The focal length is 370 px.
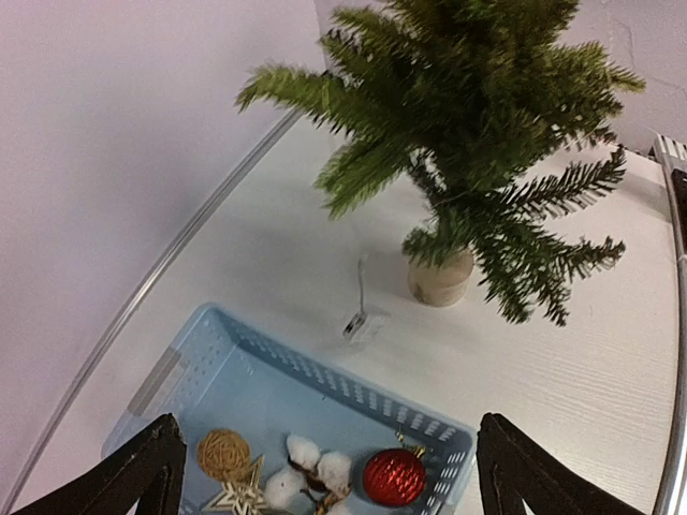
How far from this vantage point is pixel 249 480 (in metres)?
0.311

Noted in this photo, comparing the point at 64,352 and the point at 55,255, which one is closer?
the point at 55,255

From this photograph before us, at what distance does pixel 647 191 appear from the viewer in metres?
0.456

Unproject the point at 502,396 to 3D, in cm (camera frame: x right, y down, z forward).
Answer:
(17.8, 15.3, 33.6)

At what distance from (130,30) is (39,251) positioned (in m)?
0.299

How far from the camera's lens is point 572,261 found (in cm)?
22.5

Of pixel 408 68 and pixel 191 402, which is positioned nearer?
pixel 408 68

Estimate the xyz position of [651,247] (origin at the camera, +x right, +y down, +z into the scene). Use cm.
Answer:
(46.9, -0.6, 39.9)

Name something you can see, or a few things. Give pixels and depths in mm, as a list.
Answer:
- wicker ball (222, 454): 302 mm
- red ball (393, 477): 268 mm

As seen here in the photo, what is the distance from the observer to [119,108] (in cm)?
39.2

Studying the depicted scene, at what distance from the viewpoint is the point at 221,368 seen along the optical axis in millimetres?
398

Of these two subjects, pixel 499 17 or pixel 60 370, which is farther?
pixel 60 370

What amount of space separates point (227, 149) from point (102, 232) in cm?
26.4

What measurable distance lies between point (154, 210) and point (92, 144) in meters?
0.150

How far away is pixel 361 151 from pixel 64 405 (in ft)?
1.738

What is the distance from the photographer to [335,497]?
0.949 ft

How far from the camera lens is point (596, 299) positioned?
1.231ft

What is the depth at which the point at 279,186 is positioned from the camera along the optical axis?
0.568 m
